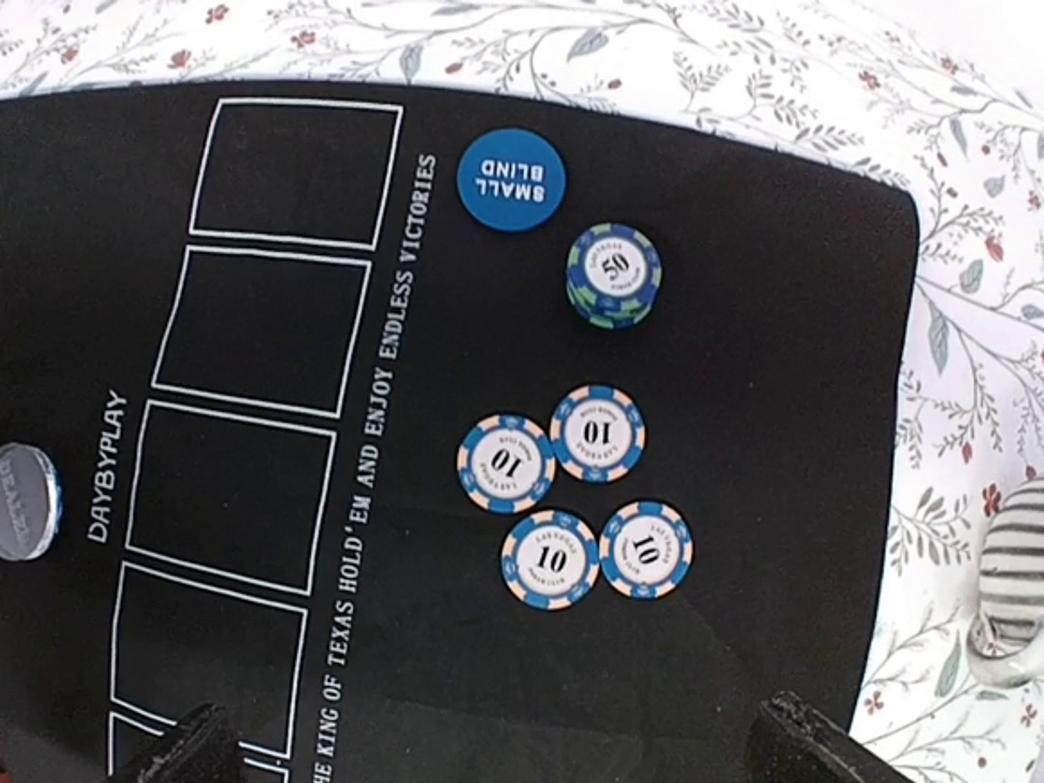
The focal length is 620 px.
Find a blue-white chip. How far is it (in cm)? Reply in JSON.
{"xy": [549, 566], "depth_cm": 24.4}
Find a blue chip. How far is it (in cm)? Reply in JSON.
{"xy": [510, 179], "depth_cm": 25.9}
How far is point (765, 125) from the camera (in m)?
0.277
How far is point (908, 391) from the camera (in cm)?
25.5
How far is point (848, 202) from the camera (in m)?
0.251
